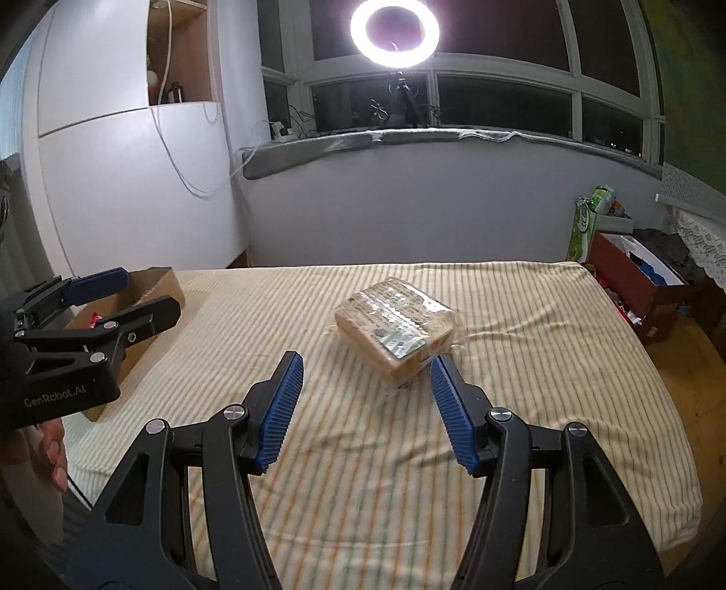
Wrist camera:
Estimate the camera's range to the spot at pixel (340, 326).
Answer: Depth: 271 millimeters.
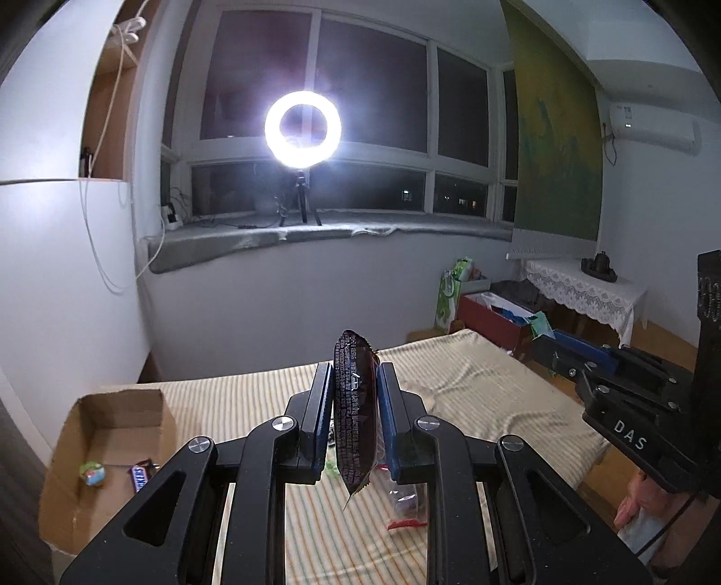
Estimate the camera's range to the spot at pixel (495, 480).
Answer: Depth: 62 millimeters.
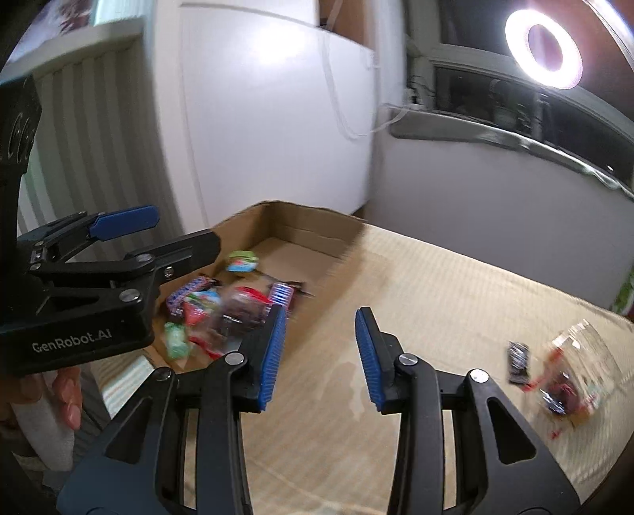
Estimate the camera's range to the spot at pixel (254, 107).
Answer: Depth: 323 millimeters.
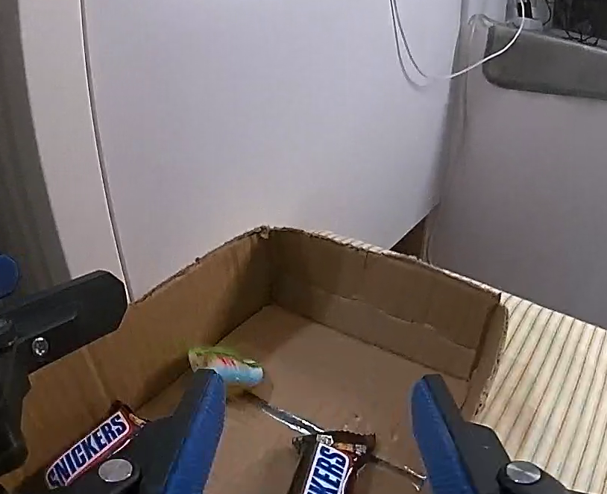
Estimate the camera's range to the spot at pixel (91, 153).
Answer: Depth: 224 millimeters.
